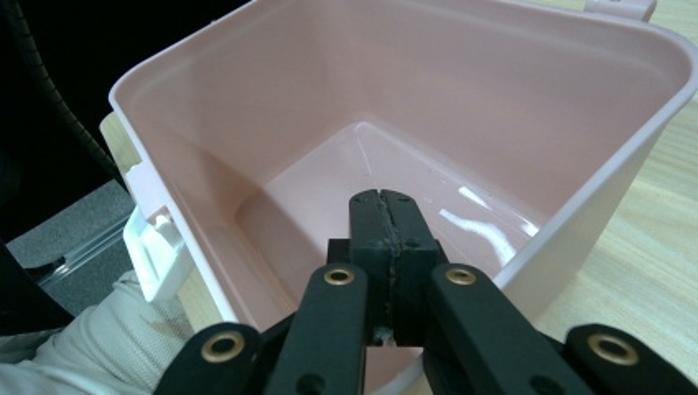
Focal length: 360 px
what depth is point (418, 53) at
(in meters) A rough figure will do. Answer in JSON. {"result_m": 0.22}
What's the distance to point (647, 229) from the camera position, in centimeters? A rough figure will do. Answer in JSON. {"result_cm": 20}
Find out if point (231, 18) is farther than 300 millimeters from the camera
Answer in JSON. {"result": false}
